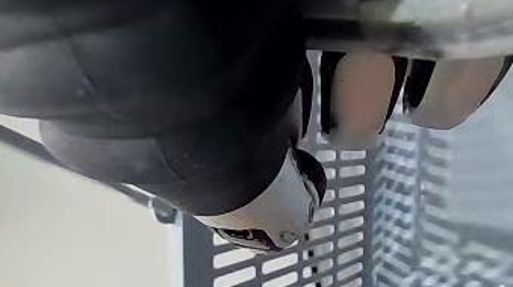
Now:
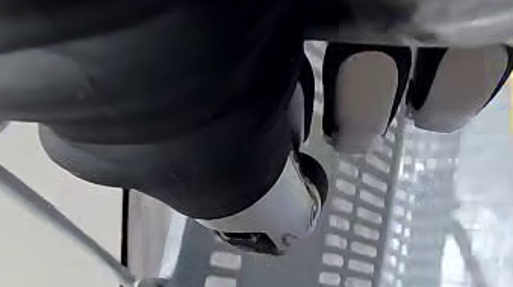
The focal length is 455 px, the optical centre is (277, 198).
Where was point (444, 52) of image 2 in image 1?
on the gripper
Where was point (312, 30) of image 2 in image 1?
on the gripper
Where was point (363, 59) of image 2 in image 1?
on the gripper
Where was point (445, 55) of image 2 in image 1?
on the gripper
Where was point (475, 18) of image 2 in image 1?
on the gripper
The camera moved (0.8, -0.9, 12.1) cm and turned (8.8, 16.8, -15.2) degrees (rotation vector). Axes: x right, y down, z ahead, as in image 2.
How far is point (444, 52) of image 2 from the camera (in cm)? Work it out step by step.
Match in image 1: it moves with the camera, so can't triangulate
Estimated depth ≈ 8.5 cm
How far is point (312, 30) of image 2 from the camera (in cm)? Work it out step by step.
Match in image 1: it moves with the camera, so can't triangulate
Estimated depth ≈ 7.3 cm
